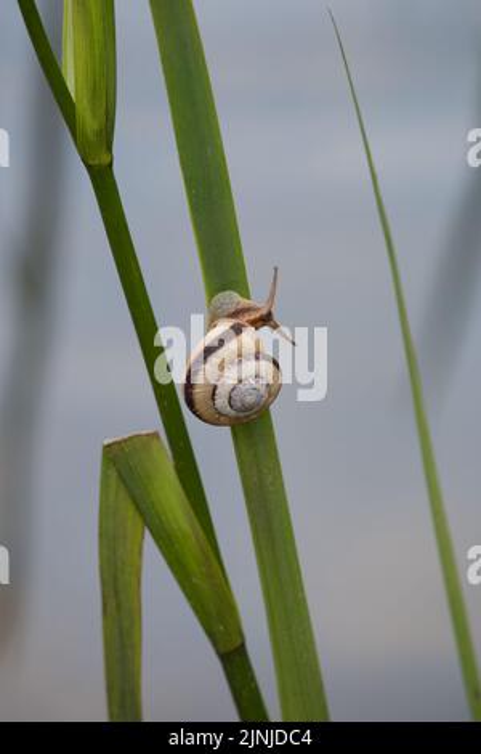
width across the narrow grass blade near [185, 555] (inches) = 0.3
